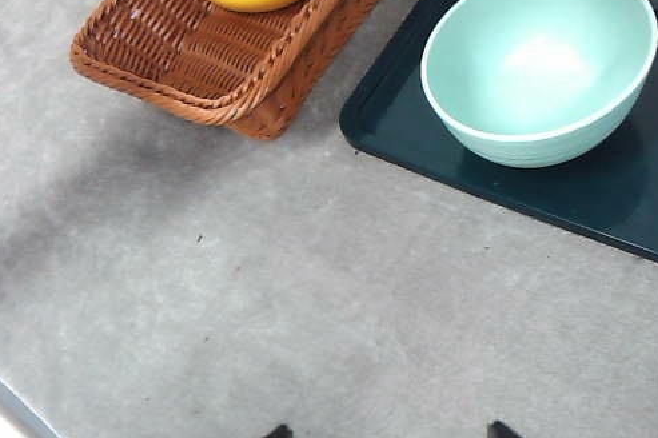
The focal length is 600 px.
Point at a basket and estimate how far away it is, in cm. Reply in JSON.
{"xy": [214, 66], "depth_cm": 46.9}
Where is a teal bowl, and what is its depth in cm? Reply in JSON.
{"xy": [534, 66], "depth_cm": 36.8}
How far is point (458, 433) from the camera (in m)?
0.30
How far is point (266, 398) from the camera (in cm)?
34.3
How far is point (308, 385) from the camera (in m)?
0.34
